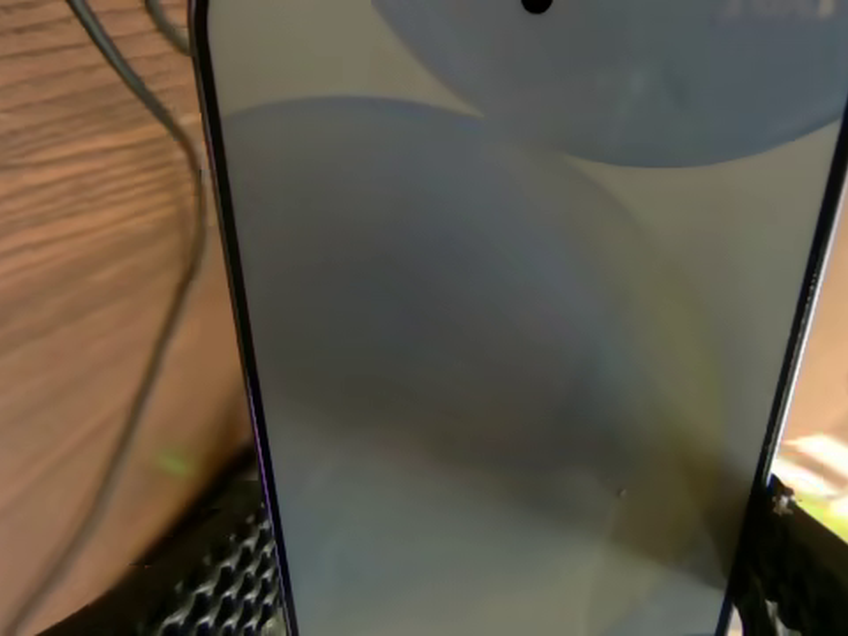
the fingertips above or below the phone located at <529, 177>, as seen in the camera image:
below
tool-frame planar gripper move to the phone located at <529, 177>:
right 0.2 inches; up 2.2 inches
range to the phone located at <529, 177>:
2.8 inches
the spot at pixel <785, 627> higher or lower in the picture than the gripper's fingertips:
lower
